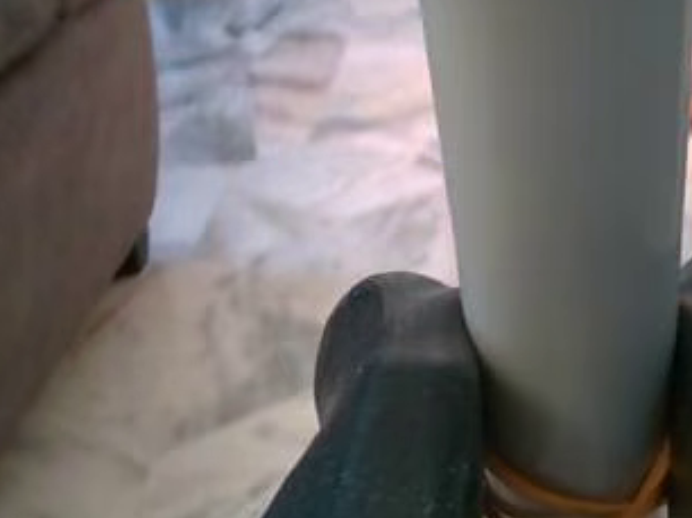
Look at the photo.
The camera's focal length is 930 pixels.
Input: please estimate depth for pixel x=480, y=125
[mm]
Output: approximately 69 millimeters
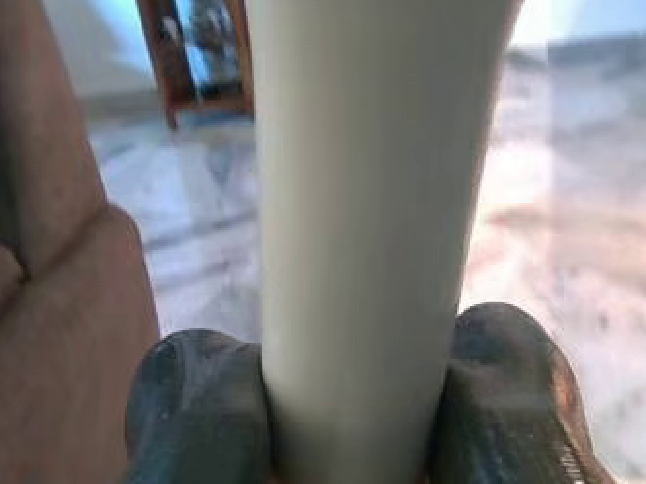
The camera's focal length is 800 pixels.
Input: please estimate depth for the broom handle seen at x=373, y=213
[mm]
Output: approximately 70 millimeters
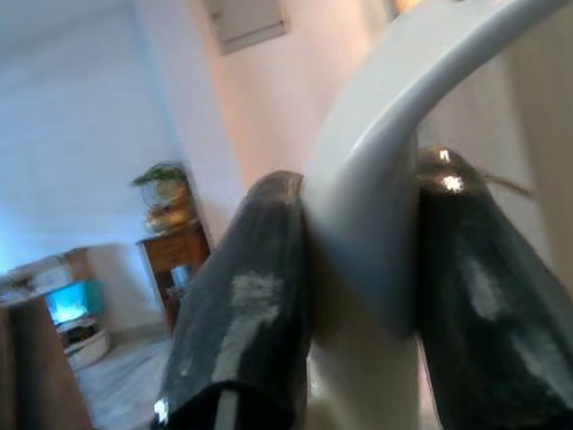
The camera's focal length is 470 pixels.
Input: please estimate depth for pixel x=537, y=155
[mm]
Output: approximately 788 millimeters
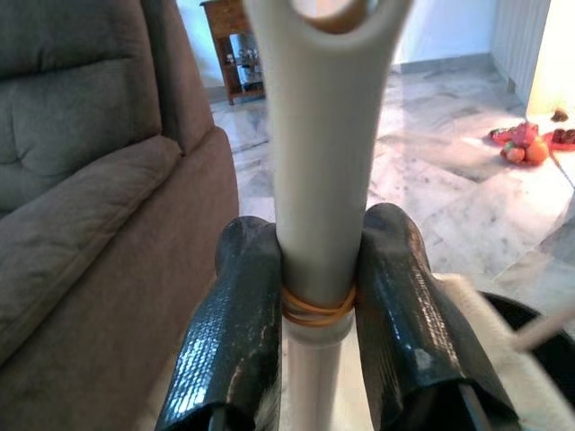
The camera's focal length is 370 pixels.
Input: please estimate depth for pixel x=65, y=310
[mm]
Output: approximately 570 millimeters
